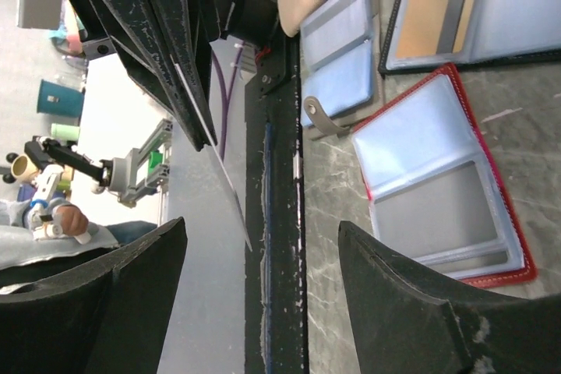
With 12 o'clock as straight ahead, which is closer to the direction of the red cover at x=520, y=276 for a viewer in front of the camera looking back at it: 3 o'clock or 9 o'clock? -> 9 o'clock
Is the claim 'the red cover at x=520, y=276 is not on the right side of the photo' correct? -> no
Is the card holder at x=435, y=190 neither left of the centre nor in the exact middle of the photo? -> yes
